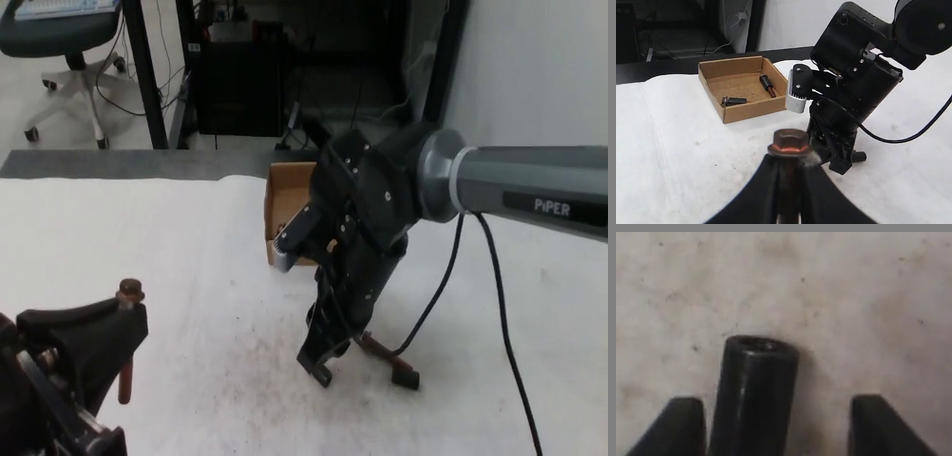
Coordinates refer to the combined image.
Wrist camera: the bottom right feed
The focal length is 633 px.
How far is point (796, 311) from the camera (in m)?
0.154
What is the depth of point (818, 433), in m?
0.156
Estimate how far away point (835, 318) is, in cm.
15.4
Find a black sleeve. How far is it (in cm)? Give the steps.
Location: (749, 416)
Endpoints: (713, 412), (787, 424)
Apparent size = sqrt((787 - 713)^2 + (424 - 412)^2) = 75 px
Physical size: about 1.7 cm
Depth = focal length * physical size / apparent size = 633 * 1.7 / 75 = 14.3 cm
